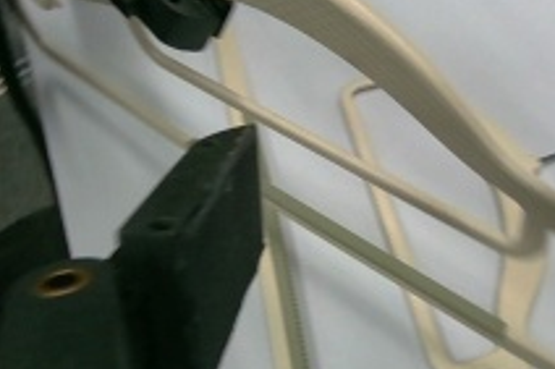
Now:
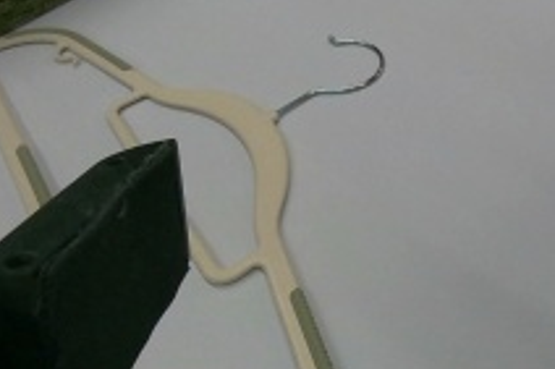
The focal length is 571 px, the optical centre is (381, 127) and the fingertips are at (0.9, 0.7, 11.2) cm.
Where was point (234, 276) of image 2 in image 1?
out of view
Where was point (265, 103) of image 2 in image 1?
[525, 141]
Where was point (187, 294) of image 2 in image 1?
out of view
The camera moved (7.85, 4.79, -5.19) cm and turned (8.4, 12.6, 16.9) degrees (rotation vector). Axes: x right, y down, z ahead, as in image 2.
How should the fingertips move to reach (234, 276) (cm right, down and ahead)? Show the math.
Same point in image 1: out of view, so can't triangulate
Depth by eye ≈ 24.4 cm
Right of the camera = (x − centre x) × depth / focal length = (234 − 381) × 24.4 / 571 = -6.3 cm
Down from the camera = (y − centre y) × depth / focal length = (276 − 127) × 24.4 / 571 = 6.4 cm
From the fingertips = (right, down, depth) − fingertips = (-6.3, 6.4, 24.4) − (0.9, 0.7, 11.2) = (-7.2, 5.7, 13.2) cm
Between the fingers? no
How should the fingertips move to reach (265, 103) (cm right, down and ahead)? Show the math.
Same point in image 1: (525, 141)
Lens distortion: small
With the camera's turn undone = (525, 141) rotated by (-8.4, -12.6, -16.9) degrees = (409, 199)
Parallax in x = 409 − 265 = 144 px
Pixels from centre = 409 − 381 = 28 px
Depth = (focal length × move right − pixels from centre × move ahead) / parallax = (571 × 7.85 − 28 × (-5.19)) / 144 = (4482.35 − (-145.32)) / 144 = 4627.67 / 144 = 32.1 cm
Right of the camera = (x − centre x) × depth / focal length = (265 − 381) × 32.1 / 571 = -6.5 cm
Down from the camera = (y − centre y) × depth / focal length = (103 − 127) × 32.1 / 571 = -1.3 cm
From the fingertips = (right, down, depth) − fingertips = (-6.5, -1.3, 32.1) − (0.9, 0.7, 11.2) = (-7.4, -2.0, 20.9) cm
Between the fingers? no
